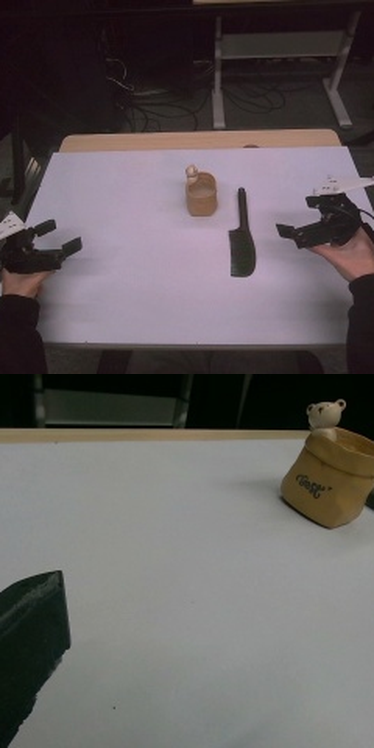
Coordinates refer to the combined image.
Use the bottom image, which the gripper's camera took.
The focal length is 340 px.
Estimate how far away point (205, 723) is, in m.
0.15
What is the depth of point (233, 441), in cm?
48.2
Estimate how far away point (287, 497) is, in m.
0.35
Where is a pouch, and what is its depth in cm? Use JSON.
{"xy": [334, 486], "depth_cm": 31.0}
